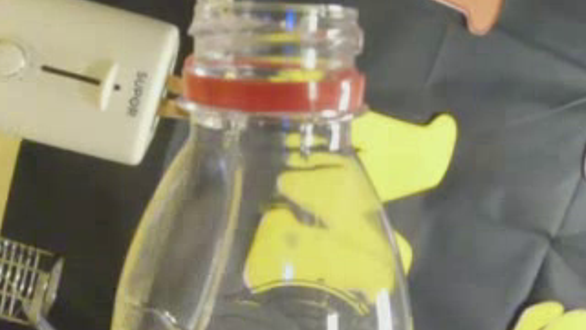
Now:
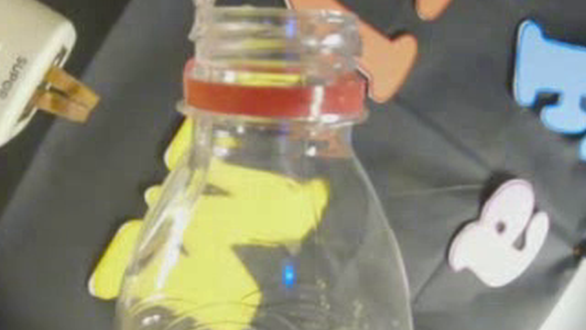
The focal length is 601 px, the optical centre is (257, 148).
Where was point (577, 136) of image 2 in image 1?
out of view
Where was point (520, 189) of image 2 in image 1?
out of view
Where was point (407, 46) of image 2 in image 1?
out of view
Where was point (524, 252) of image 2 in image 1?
out of view
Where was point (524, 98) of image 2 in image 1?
out of view
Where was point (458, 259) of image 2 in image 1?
out of view
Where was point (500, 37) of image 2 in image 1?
out of view
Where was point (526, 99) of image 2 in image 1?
out of view
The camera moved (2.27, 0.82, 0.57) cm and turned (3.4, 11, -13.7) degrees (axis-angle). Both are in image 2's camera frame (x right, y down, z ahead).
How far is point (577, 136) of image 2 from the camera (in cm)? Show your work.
Match in image 1: out of view, so can't triangulate
Estimated depth ≈ 119.9 cm
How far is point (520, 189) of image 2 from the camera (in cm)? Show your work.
Match in image 1: out of view, so can't triangulate
Estimated depth ≈ 116.8 cm
